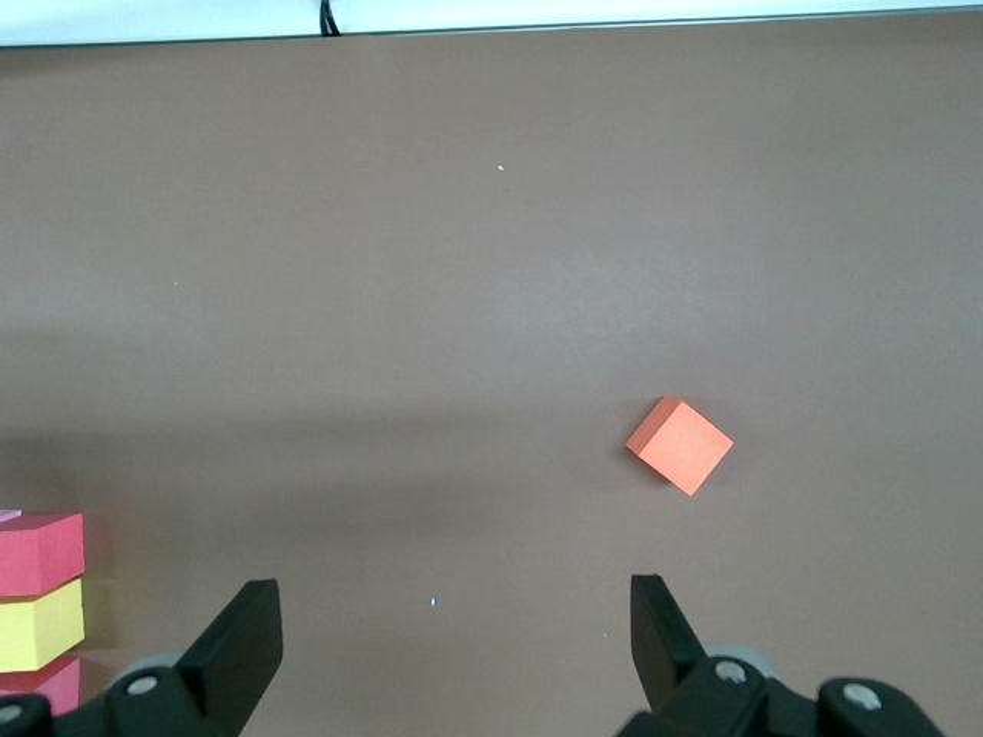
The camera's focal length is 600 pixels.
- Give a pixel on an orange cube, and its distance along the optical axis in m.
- <679, 446>, 0.516 meters
